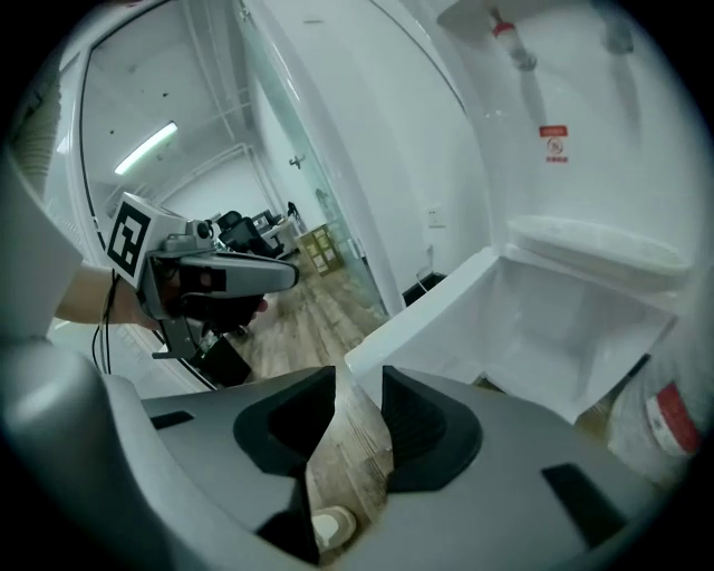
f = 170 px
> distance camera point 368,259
0.67 meters
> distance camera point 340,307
1.12 meters
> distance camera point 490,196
0.19 meters
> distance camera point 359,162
0.52 meters
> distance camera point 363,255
0.69 meters
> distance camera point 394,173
0.58 meters
